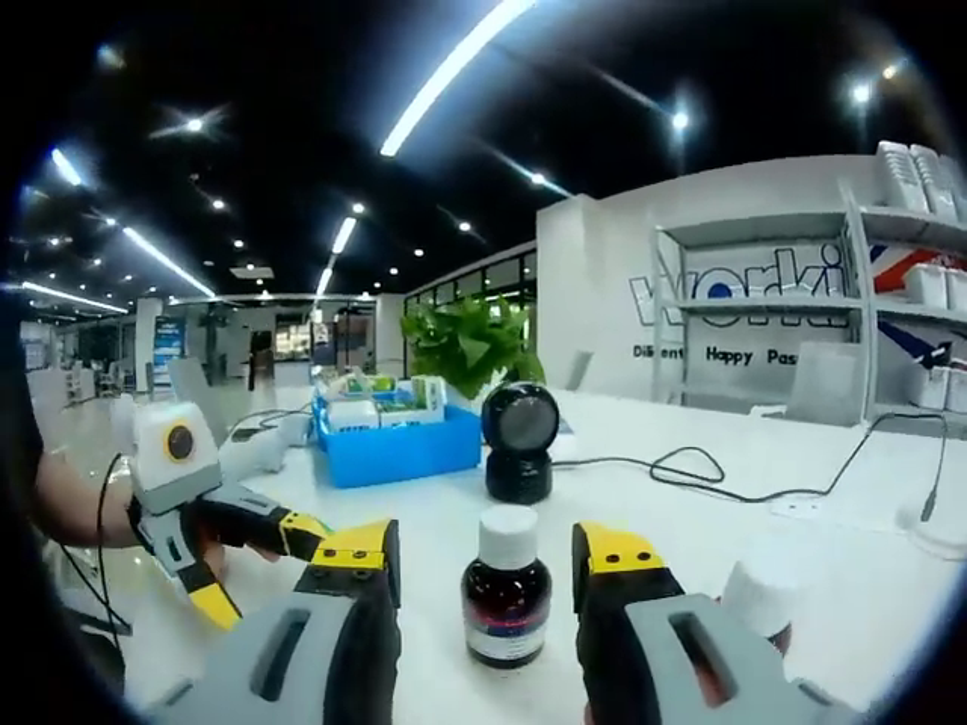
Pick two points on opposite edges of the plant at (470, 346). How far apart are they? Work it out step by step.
Physical span ≈ 26.3 cm
Edge pixels: (414, 361), (521, 333)
Span in pixels = √((521 − 414)² + (361 − 333)²) = 111 px
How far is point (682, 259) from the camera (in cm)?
223.4
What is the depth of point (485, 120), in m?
2.028
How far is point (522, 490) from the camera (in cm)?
34.4
